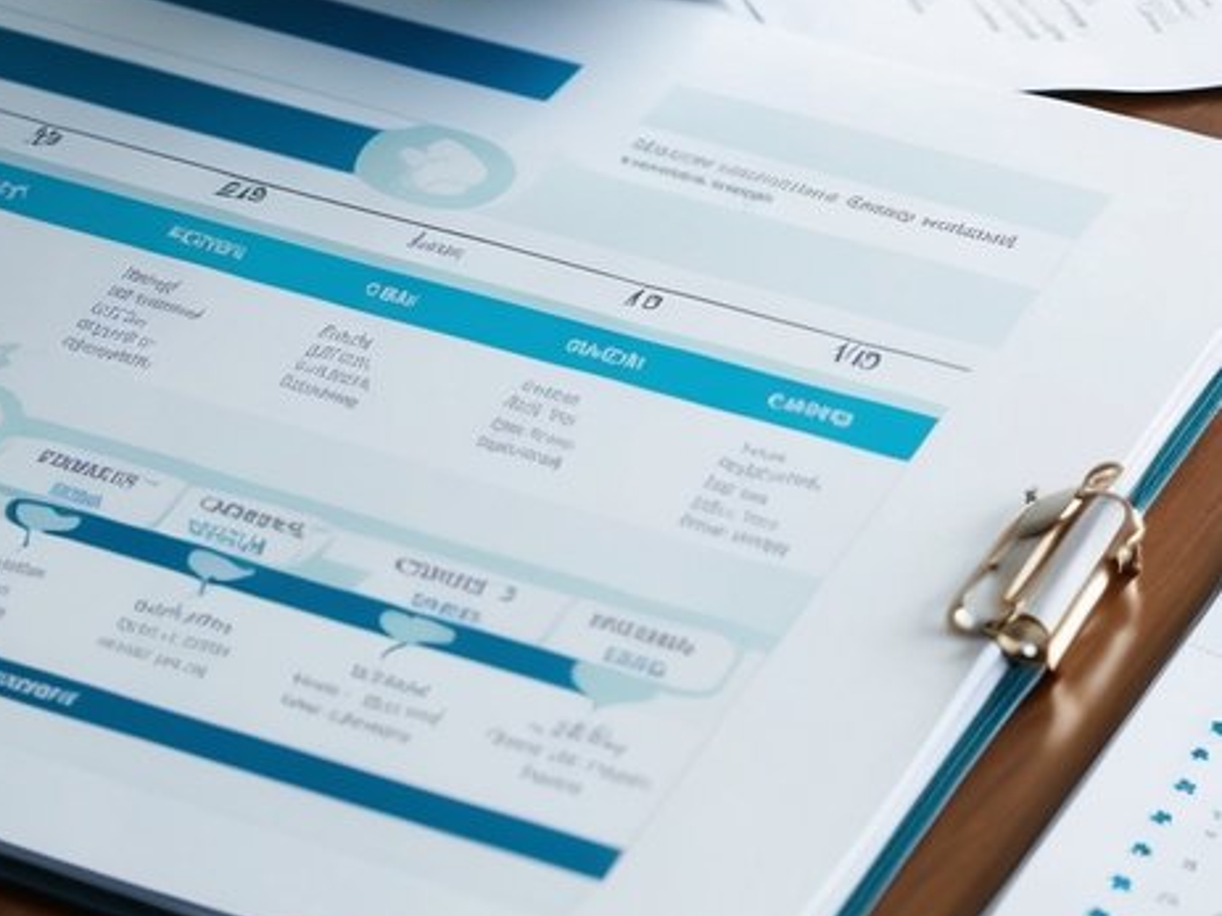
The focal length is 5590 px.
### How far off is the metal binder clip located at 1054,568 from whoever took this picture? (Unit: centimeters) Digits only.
158.7

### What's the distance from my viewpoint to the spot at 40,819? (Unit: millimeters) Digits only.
1540

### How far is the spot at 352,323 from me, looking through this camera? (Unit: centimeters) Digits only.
169.7

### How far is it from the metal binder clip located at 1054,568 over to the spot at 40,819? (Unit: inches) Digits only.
11.7

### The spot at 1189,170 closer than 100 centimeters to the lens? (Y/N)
N

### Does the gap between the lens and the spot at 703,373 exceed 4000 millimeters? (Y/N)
N

